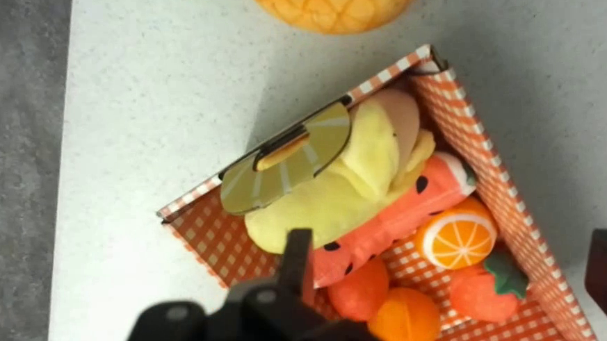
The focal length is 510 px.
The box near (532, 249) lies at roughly 11.3 inches from the camera.
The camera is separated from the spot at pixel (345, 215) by 11.2 inches.
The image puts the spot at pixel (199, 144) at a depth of 15.0 inches.
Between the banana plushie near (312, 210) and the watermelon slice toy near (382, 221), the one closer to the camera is the banana plushie.
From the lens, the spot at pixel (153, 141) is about 15.2 inches away.
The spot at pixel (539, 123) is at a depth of 13.4 inches.
